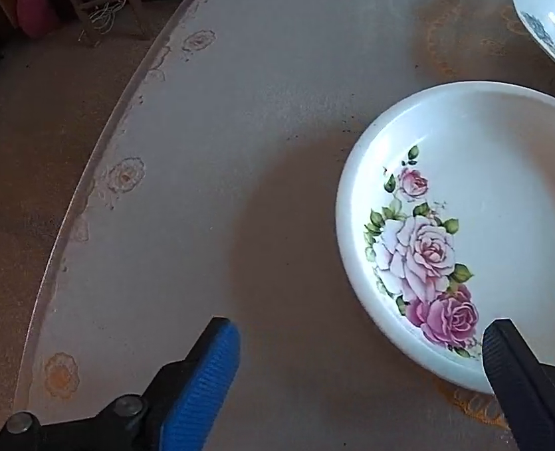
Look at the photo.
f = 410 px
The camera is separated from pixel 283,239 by 19 cm.
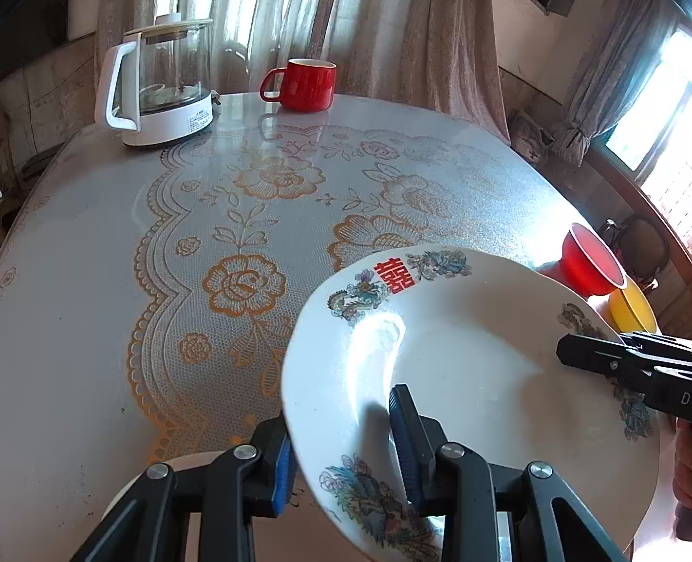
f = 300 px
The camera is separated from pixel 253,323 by 18 cm.
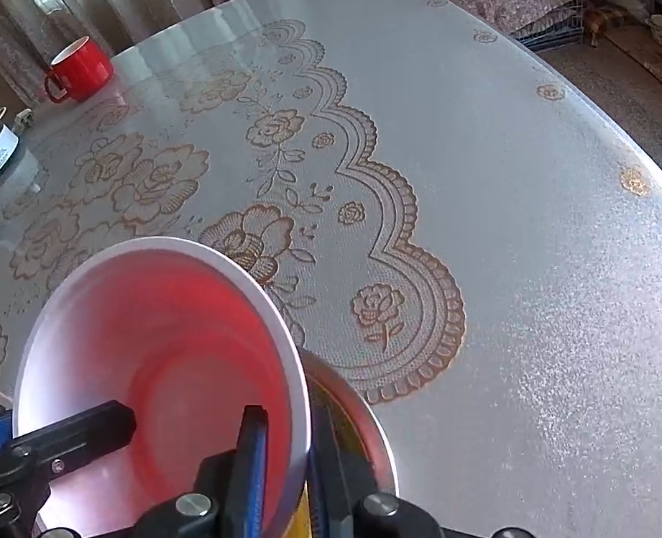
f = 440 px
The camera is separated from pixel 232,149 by 40 cm.
